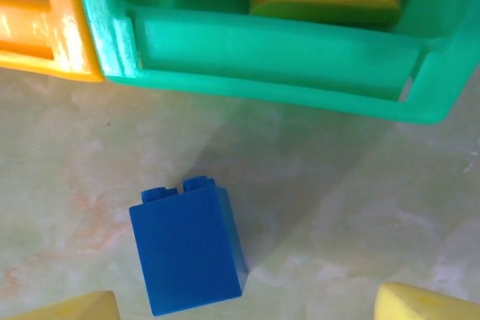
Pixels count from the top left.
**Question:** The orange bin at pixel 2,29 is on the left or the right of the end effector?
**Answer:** Left.

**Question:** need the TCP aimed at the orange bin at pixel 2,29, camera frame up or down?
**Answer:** Up.

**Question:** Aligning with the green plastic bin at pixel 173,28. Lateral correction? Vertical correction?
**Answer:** Left by 2.3cm, up by 6.5cm.

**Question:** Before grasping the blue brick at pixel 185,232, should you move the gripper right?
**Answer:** Nope.

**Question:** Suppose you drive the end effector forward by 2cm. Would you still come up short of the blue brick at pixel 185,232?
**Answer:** Yep.

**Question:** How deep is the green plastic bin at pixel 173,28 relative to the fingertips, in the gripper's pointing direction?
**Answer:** 5.2cm.

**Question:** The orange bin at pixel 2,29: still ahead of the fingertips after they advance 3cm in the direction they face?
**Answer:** Yep.

